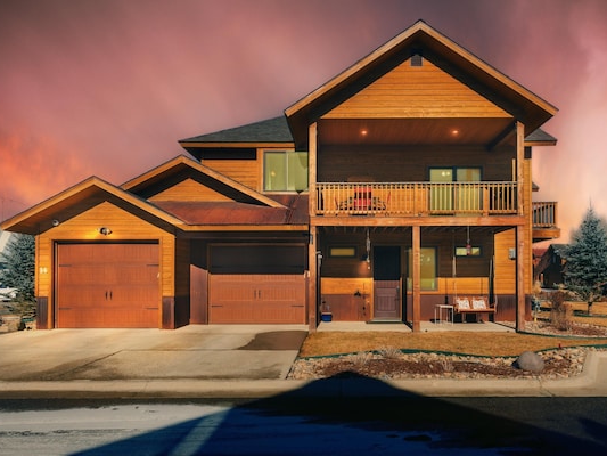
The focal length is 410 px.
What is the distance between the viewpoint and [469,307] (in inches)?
589

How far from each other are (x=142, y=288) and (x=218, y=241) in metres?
3.11

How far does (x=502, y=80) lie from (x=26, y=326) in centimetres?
1860

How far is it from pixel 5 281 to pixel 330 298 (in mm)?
17485

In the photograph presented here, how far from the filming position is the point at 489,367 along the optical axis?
341 inches

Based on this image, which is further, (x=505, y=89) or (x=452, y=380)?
(x=505, y=89)

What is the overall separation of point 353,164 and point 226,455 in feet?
42.5

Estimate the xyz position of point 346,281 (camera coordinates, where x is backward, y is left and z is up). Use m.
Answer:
(-15.96, -1.70, -2.06)

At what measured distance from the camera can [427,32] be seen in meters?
13.4

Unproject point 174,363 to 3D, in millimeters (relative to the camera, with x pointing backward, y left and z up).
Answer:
(-9528, 2956, -3107)

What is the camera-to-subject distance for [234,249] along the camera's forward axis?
15733 millimetres

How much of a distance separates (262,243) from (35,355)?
305 inches

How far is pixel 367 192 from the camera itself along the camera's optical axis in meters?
13.9

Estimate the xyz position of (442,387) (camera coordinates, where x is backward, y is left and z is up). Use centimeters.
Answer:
(-753, -257, -294)

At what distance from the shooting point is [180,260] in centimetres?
1487

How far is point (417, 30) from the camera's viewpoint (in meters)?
13.5

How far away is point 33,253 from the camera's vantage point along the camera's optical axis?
20.3 metres

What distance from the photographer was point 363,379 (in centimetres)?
805

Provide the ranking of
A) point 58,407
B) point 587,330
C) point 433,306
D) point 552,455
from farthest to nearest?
point 433,306
point 587,330
point 58,407
point 552,455

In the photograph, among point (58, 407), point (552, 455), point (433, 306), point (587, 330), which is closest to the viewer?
point (552, 455)

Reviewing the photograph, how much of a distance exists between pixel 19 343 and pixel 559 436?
44.2 ft

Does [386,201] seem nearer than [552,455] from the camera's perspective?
No

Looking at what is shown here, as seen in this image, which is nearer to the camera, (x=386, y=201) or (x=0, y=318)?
(x=386, y=201)
